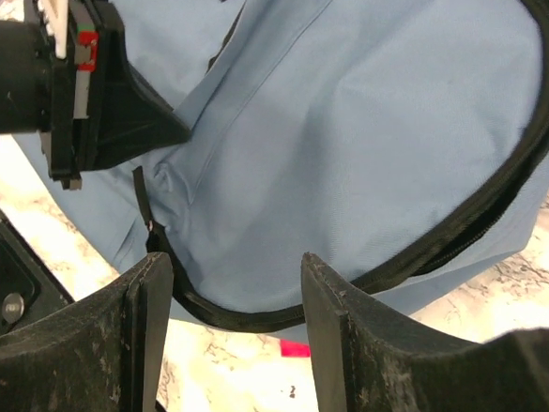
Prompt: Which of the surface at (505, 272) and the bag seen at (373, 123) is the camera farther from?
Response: That's the surface at (505, 272).

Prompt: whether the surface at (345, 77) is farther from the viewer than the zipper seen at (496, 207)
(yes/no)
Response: yes

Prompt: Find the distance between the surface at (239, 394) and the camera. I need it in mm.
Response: Looks like 329 mm.

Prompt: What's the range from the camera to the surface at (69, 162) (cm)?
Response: Somewhere near 21.7 cm.

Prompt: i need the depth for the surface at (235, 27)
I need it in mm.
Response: 287 mm, roughly.

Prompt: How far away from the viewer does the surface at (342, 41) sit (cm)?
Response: 27.9 cm, roughly.

